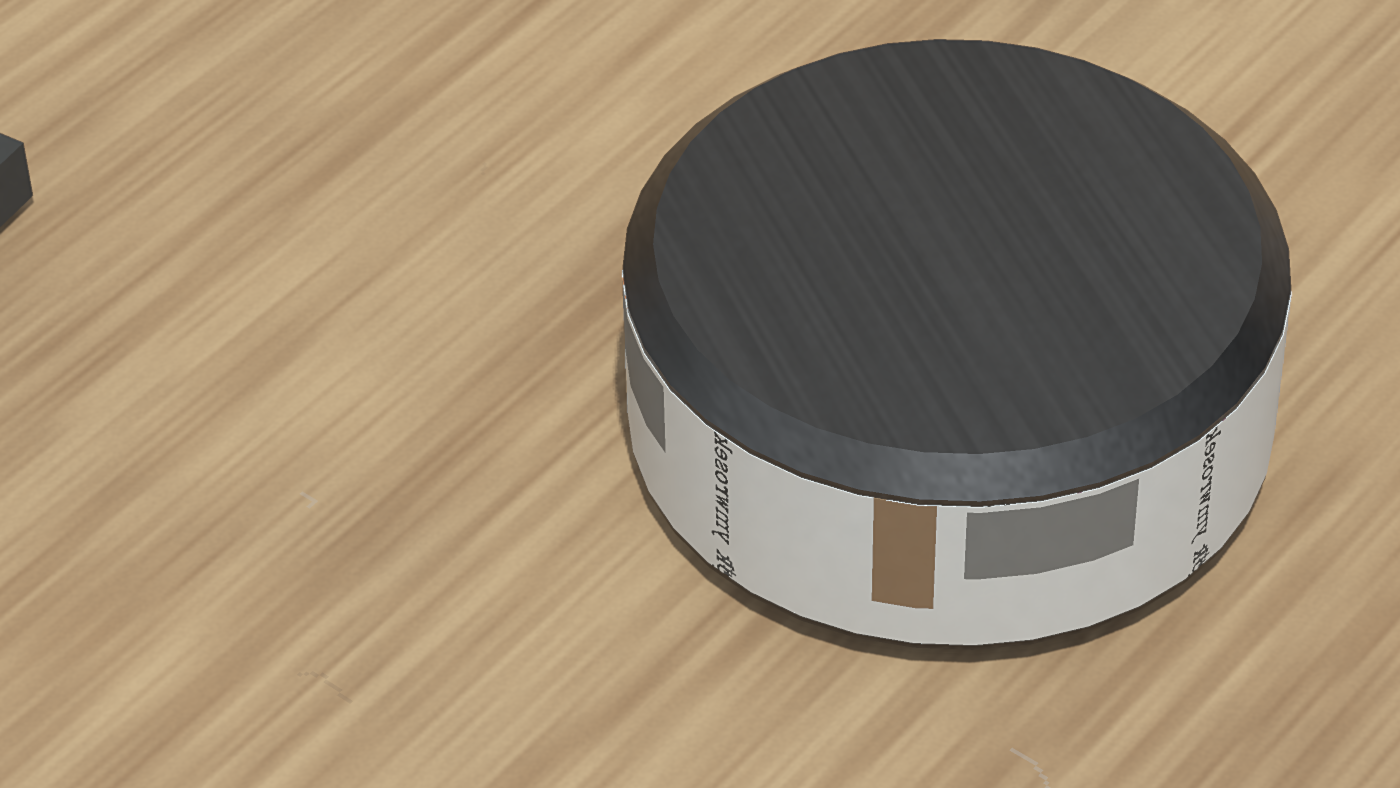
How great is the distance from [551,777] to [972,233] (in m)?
0.087

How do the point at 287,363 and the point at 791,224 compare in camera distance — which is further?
the point at 287,363

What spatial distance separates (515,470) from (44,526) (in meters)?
0.062

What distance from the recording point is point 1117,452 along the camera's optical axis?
485mm

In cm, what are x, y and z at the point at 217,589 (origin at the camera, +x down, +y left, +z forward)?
(2.5, 6.2, 51.6)

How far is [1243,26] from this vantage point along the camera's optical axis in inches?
23.29

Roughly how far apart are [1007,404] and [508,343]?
0.087 meters

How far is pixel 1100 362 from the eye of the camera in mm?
493

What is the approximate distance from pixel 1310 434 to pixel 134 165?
17.1 cm

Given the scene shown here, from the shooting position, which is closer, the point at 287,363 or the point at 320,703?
the point at 320,703

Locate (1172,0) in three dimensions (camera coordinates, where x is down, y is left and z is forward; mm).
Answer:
(-58, -70, 596)

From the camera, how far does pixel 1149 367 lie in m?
0.492

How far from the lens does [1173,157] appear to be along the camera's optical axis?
0.519 m

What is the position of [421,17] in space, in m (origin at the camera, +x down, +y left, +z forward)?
(-0.056, 0.041, 0.596)

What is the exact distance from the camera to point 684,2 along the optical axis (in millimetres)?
597

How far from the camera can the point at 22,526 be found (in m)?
0.524

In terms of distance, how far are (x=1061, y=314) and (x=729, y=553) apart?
0.051 m

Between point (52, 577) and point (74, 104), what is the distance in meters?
0.093

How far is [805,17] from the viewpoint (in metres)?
0.595

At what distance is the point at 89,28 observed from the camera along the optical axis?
595 mm
